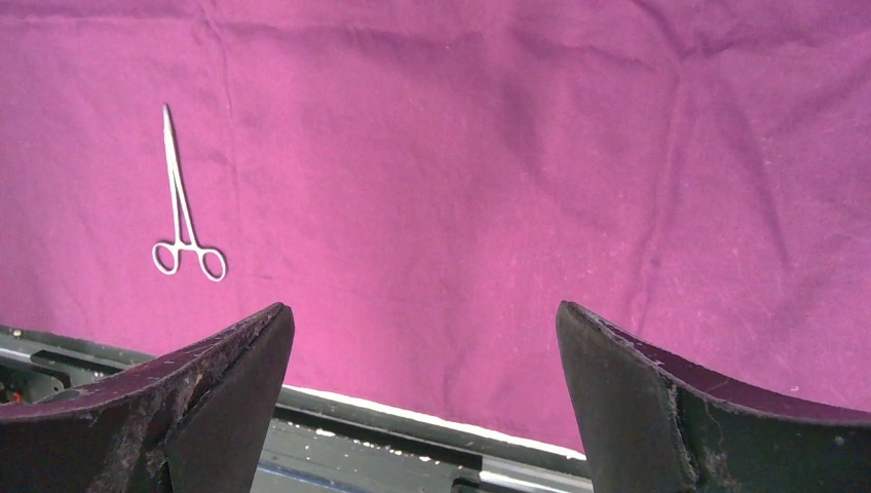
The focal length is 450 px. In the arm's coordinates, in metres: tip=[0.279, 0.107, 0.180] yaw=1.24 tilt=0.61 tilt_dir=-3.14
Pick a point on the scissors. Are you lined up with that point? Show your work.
Scissors: at (174, 247)
Spot straight below the gripper: (481, 211)
Gap right in the image: about -0.257 m
Gap up in the image: about -0.046 m
Image right, in the arm's axes = (cos(yaw), sin(yaw)) = (cos(1.24), sin(1.24)) = (0.325, 0.946)
Image up, in the arm's axes = (-sin(yaw), cos(yaw)) = (-0.946, 0.325)
Move = gap right * image right + gap up * image up = -0.257 * (0.325, 0.946) + (-0.046) * (-0.946, 0.325) = (-0.040, -0.258) m
Goal = tip + move = (0.279, 0.107) + (-0.040, -0.258) = (0.239, -0.151) m
Length of the move = sqrt((-0.040)^2 + (-0.258)^2) = 0.261 m
Lined up (within 0.02 m)? 0.261 >= 0.02, so no
